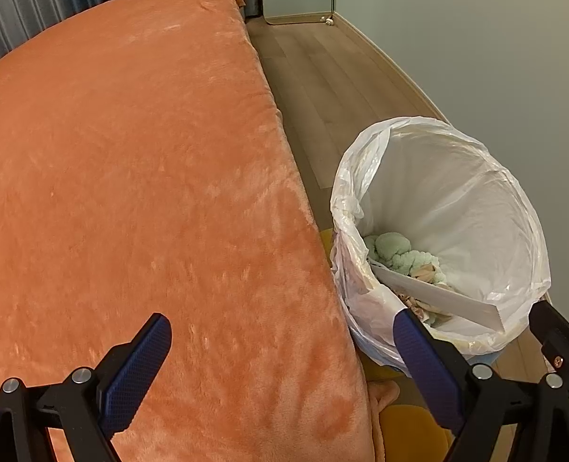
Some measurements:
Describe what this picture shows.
A soft orange cover is spread over a large surface beside a lined trash bin on a wood-look floor, with dark gripper parts visible along the lower edge.

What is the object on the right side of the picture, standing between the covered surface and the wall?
It is a bin lined with a white plastic bag.

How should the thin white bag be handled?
Gently, to avoid tearing it.

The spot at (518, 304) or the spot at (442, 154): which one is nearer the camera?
the spot at (518, 304)

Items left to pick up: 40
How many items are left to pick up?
There are 40 items left to pick up.

